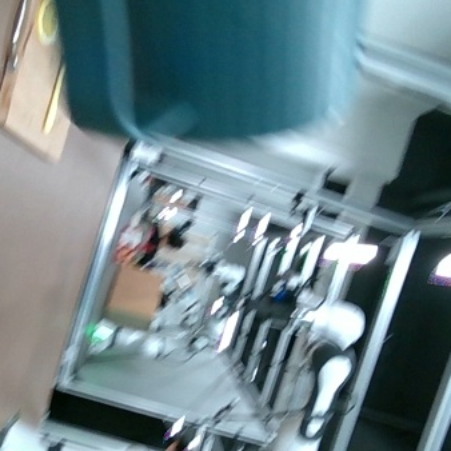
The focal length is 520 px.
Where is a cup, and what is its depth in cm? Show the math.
Position in the image: (211, 51)
Endpoints: (63, 56), (355, 56)
Size in pixels = 355 - 63 = 292 px
True size ≈ 8.4 cm
Distance from the camera = focal length × true size / size in pixels = 520 × 8.4 / 292 = 15.0 cm
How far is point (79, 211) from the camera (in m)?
1.422
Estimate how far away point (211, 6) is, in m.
0.134
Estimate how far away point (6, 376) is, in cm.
115.3
